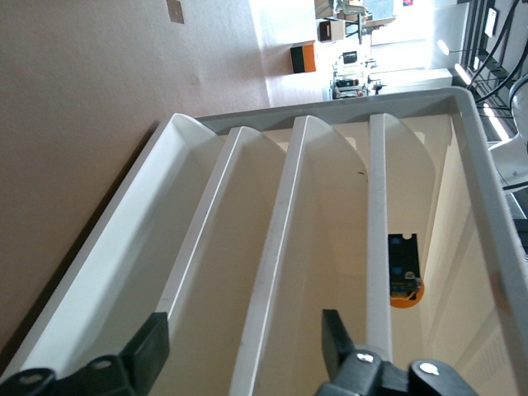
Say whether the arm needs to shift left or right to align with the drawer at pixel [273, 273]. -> right
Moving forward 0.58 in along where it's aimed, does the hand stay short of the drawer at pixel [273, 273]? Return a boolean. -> true
